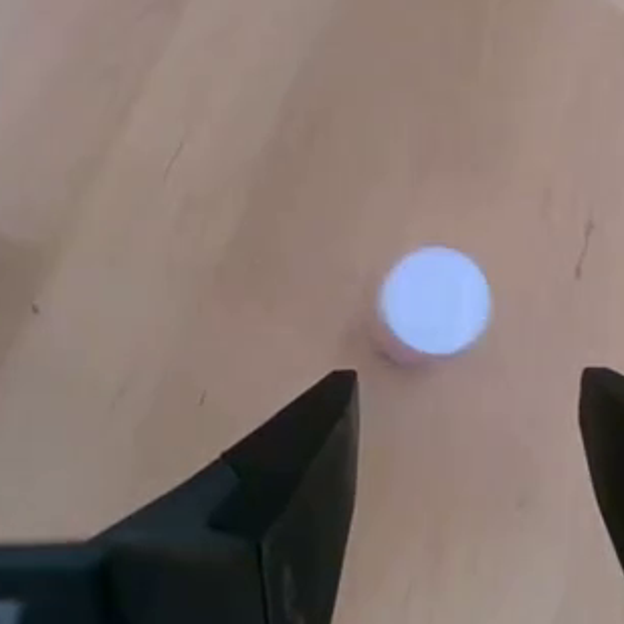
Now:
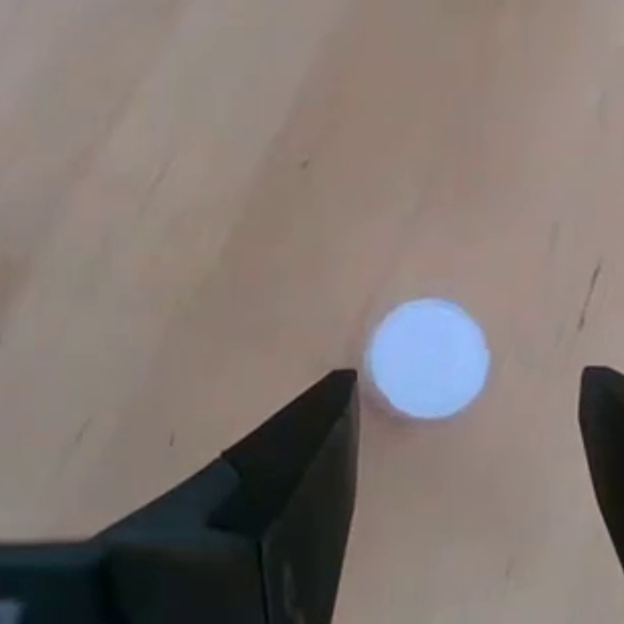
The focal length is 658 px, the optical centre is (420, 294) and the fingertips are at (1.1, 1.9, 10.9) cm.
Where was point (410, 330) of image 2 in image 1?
[419, 274]
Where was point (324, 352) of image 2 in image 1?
[336, 313]
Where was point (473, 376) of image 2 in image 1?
[478, 315]
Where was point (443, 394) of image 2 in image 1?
[450, 332]
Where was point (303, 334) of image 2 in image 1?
[316, 298]
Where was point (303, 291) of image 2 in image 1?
[314, 255]
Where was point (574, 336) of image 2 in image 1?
[571, 284]
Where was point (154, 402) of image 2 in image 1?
[183, 369]
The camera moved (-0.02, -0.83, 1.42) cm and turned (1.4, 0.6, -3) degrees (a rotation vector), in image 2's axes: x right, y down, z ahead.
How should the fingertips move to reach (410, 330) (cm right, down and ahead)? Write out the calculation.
In image 1: (419, 274)
Lens distortion: small
Corrected for the turn = (419, 274) rotated by (-1.4, -0.6, 3) degrees = (413, 290)
Shift in y = 290 - 330 = -40 px
Pixels from centre = 290 - 294 = -4 px
Depth = (focal length * move down - pixels from centre * move ahead) / shift = (658 * (-0.83) - (-4) * 1.42) / (-40) = (-546.14 - (-5.68)) / (-40) = -540.46 / (-40) = 13.5 cm
Right of the camera = (x - centre x) * depth / focal length = (410 - 420) * 13.5 / 658 = -0.2 cm
Down from the camera = (y - centre y) * depth / focal length = (330 - 294) * 13.5 / 658 = 0.7 cm
Offset = (right, down, depth) - fingertips = (-0.2, 0.7, 13.5) - (1.1, 1.9, 10.9) = (-1.3, -1.2, 2.6) cm
Would the fingertips close on that exact spot? no
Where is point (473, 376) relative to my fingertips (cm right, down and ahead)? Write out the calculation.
In image 1: (478, 315)
Lens distortion: small
Corrected for the turn = (478, 315) rotated by (-1.4, -0.6, 3) degrees = (470, 334)
Shift in y = 334 - 376 = -42 px
Pixels from centre = 334 - 294 = 40 px
Depth = (focal length * move down - pixels from centre * move ahead) / shift = (658 * (-0.83) - 40 * 1.42) / (-42) = (-546.14 - 56.8) / (-42) = -602.94 / (-42) = 14.4 cm
Right of the camera = (x - centre x) * depth / focal length = (473 - 420) * 14.4 / 658 = 1.2 cm
Down from the camera = (y - centre y) * depth / focal length = (376 - 294) * 14.4 / 658 = 1.8 cm
Offset = (right, down, depth) - fingertips = (1.2, 1.8, 14.4) - (1.1, 1.9, 10.9) = (0.1, -0.1, 3.5) cm
Would the fingertips close on that exact spot? no
